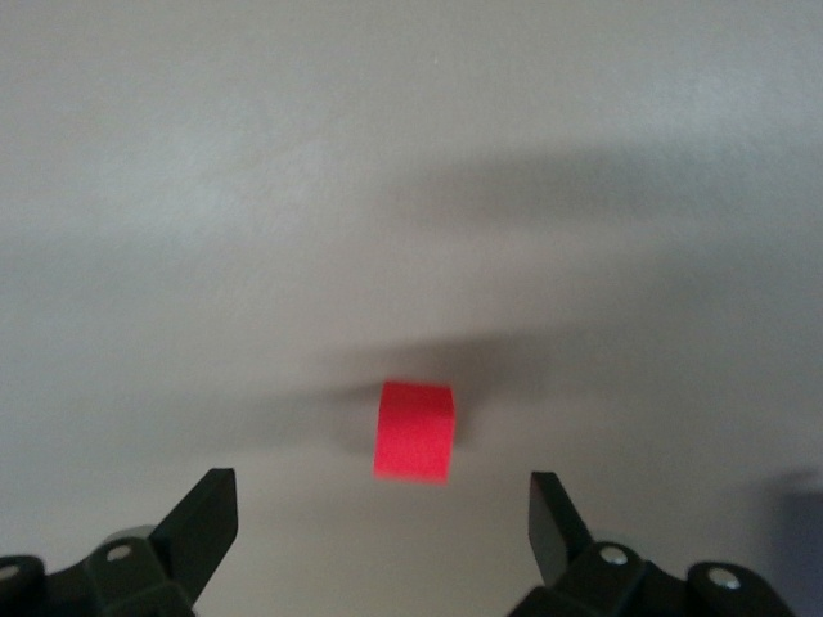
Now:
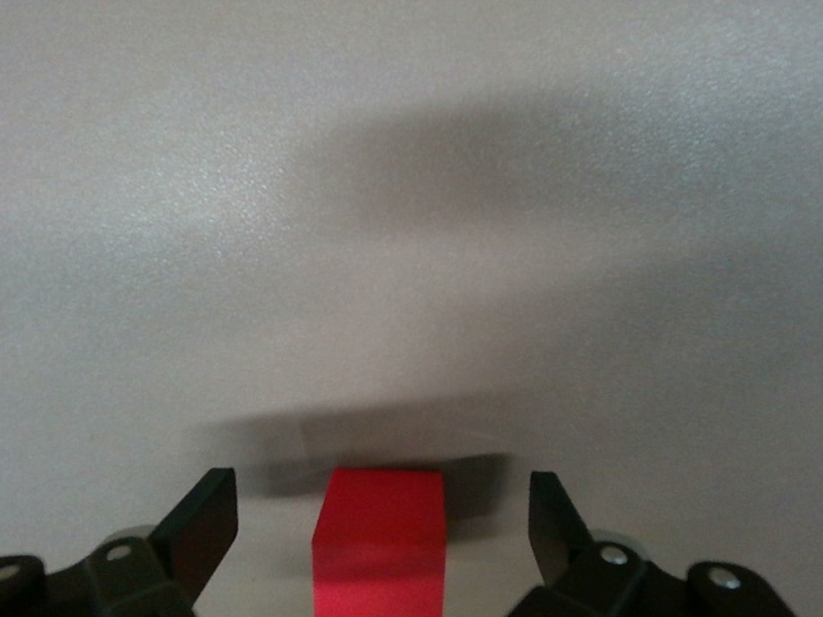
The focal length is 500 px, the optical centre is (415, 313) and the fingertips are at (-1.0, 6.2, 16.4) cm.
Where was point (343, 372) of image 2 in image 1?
[390, 323]
